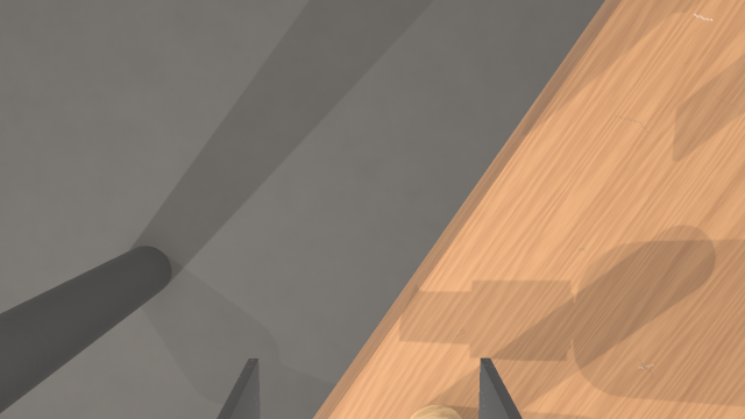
approach-axis distance from the fingertips to pixel (683, 224): 7 cm.
pixel (597, 169) distance (gripper tips): 14 cm.
pixel (683, 224) above/below tool axis (wrist cam): 4 cm up.
tool-frame up/down offset to pixel (489, 179): 6 cm up.
pixel (683, 224) horizontal side vs hand: Right.
pixel (489, 179) lateral offset from jaws: 5 cm to the right.
jaw tips to pixel (489, 179) forward along the gripper's pointing direction: 8 cm.
